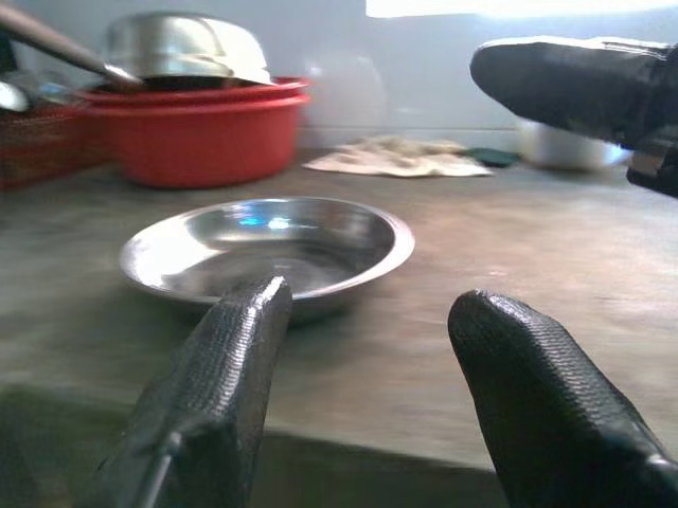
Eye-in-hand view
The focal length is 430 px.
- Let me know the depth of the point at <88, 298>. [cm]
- 27.2 centimetres.
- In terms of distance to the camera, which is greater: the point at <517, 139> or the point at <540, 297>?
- The point at <517, 139>.
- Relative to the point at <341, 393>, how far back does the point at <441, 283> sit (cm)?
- 8.7 centimetres.
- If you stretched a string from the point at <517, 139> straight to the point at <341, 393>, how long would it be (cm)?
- 51.4 centimetres.
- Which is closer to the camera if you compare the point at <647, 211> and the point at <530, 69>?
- The point at <530, 69>.
